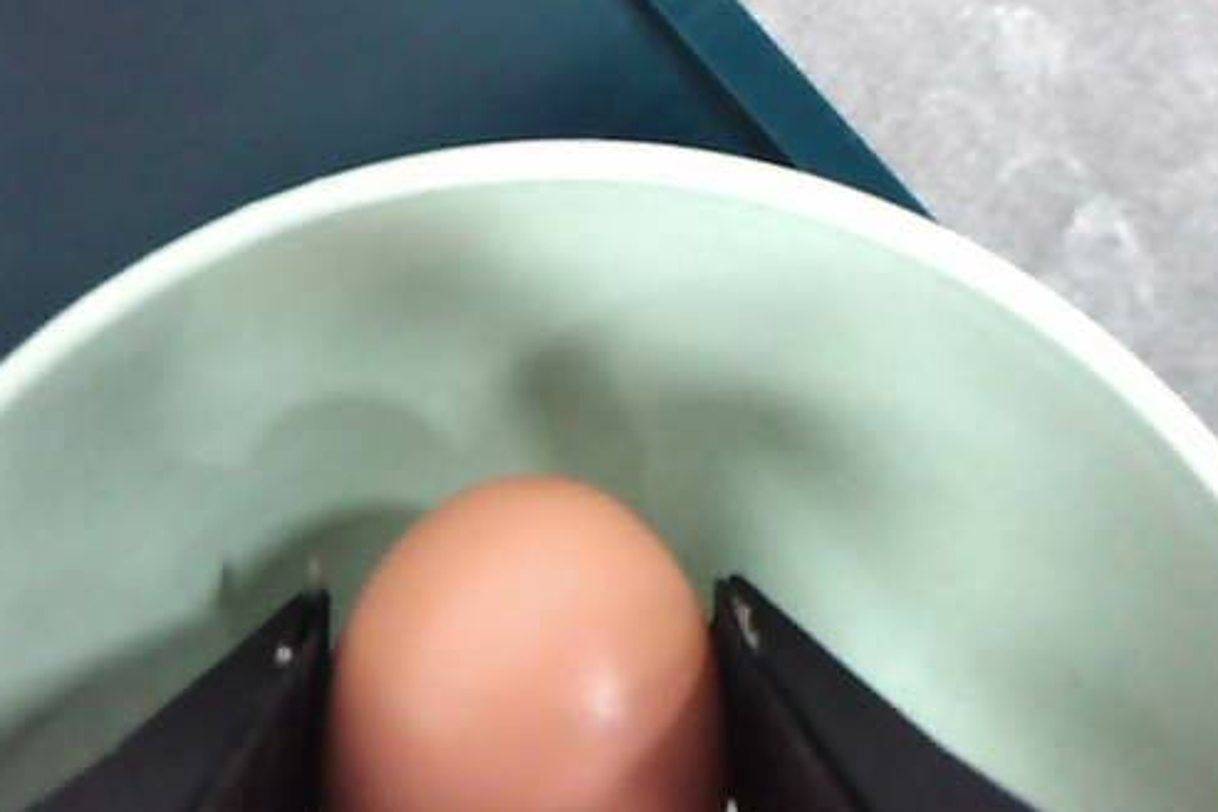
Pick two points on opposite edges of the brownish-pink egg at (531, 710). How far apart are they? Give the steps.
Actual size ≈ 3.7 cm
Opposite edges: (328, 710), (721, 710)
Size in the image = 721 - 328 = 393 px
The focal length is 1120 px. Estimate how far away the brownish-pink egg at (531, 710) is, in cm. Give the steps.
Distance = focal length × actual size / size in the image = 1120 × 3.7 / 393 = 10.5 cm
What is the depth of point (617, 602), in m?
0.10
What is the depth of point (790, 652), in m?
0.11
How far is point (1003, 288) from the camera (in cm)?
9.5
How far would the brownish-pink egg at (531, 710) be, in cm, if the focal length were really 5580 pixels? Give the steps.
Distance = focal length × actual size / size in the image = 5580 × 3.7 / 393 = 52.5 cm
